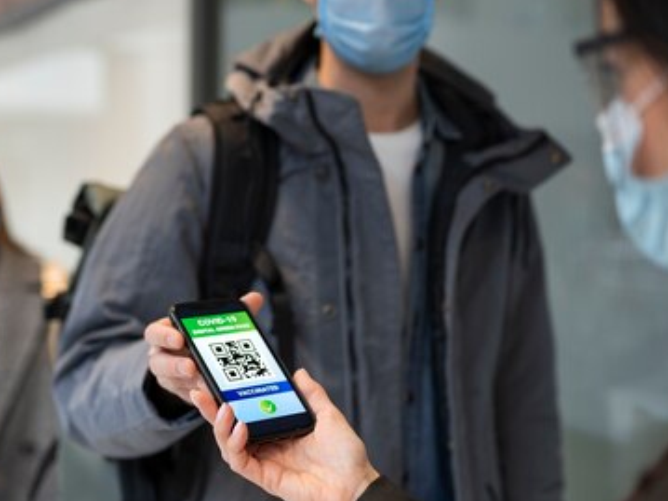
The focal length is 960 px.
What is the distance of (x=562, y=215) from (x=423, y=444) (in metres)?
0.82

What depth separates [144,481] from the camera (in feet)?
4.48

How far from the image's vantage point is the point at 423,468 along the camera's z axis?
1384 mm

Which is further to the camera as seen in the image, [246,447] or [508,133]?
[508,133]

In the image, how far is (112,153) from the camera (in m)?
3.61

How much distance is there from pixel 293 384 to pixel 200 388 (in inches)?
4.3

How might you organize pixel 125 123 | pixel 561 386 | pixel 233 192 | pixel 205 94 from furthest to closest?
1. pixel 125 123
2. pixel 205 94
3. pixel 561 386
4. pixel 233 192

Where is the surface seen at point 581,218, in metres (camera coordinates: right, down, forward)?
(0.51, -0.07, 1.99)

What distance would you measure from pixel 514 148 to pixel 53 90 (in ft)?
10.3

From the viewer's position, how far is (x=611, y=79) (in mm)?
762

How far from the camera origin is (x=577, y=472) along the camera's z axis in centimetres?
204

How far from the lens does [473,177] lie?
4.55 feet

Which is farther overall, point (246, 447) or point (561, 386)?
point (561, 386)

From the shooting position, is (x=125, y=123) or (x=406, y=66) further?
(x=125, y=123)

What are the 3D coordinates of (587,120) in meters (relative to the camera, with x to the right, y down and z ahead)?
(0.51, -0.26, 1.92)

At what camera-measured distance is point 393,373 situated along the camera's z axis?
1331 millimetres

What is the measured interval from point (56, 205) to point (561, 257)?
2671mm

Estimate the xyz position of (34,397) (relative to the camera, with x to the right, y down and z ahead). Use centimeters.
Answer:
(-62, 31, 199)

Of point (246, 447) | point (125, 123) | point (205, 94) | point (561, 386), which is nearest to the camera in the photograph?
point (246, 447)

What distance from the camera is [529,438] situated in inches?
59.6

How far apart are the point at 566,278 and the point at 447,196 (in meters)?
0.74

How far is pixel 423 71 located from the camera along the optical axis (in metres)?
1.54

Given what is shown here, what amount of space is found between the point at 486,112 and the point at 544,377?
427 mm
